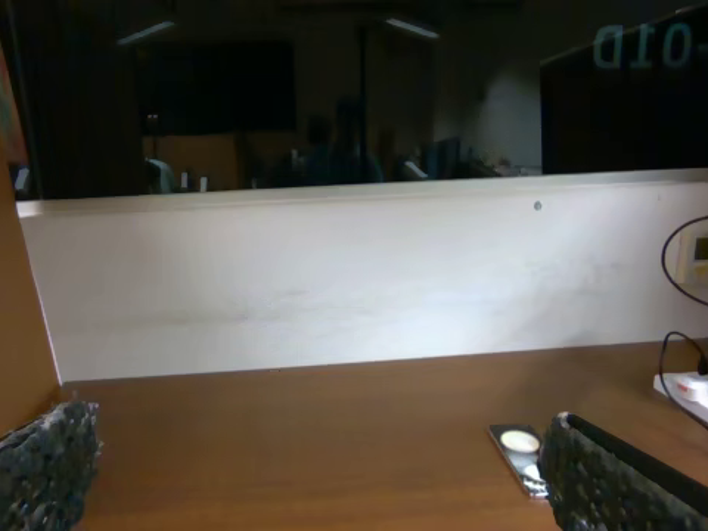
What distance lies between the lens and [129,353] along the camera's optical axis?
996 millimetres

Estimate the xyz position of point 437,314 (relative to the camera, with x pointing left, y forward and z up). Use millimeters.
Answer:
(-182, 1070, -109)

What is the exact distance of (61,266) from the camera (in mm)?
937

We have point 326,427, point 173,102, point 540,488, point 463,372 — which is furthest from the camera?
point 463,372

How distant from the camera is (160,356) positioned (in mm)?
1007

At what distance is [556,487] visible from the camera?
0.326 feet

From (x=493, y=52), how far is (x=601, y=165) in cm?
35.3

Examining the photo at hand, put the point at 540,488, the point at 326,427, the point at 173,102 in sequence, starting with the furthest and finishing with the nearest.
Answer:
the point at 173,102, the point at 326,427, the point at 540,488

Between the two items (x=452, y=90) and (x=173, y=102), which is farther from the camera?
(x=452, y=90)

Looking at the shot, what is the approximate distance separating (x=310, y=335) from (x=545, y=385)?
0.483 meters

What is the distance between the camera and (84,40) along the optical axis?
898mm

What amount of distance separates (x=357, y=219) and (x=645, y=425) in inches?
24.67

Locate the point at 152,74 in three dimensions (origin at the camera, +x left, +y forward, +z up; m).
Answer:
(0.402, 0.931, 0.381)

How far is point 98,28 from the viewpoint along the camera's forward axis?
897mm

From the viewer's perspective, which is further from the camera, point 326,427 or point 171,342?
point 171,342

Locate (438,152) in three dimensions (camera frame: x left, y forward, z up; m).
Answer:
(-0.181, 1.045, 0.243)

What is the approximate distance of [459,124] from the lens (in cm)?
103.8

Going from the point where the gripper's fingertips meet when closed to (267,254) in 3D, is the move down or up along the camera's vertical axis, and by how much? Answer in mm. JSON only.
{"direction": "up", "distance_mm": 57}

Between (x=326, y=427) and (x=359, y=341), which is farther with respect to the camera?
(x=359, y=341)

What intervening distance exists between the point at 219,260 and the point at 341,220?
0.266 metres

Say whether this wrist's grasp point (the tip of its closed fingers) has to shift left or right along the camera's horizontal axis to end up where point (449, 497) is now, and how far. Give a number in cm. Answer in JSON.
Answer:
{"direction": "right", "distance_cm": 13.3}

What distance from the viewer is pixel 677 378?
0.857m

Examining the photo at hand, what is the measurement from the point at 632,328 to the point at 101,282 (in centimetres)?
118.5

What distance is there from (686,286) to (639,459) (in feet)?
4.171

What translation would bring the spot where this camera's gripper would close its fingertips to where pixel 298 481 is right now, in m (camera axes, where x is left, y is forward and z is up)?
(0.074, 0.587, -0.276)

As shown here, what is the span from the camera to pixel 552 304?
43.33 inches

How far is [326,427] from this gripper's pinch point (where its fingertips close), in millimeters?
769
